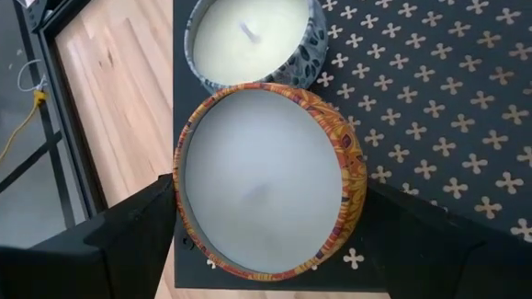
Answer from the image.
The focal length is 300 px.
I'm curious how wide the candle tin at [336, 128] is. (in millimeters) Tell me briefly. The candle tin at [336, 128] measures 60 millimeters across.
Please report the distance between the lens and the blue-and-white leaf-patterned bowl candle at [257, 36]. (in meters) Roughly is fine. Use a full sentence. Along the camera's viewing axis, the blue-and-white leaf-patterned bowl candle at [257, 36] is 0.12 meters out.
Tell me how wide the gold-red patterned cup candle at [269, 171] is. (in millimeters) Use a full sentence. The real-world width of the gold-red patterned cup candle at [269, 171] is close to 60 millimeters.
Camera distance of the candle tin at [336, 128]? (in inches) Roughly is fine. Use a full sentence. In camera coordinates, the candle tin at [336, 128] has a depth of 3 inches.
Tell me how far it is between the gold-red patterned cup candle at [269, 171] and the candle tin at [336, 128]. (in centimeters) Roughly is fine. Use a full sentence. A straight line from the gold-red patterned cup candle at [269, 171] to the candle tin at [336, 128] would be 2 centimeters long.
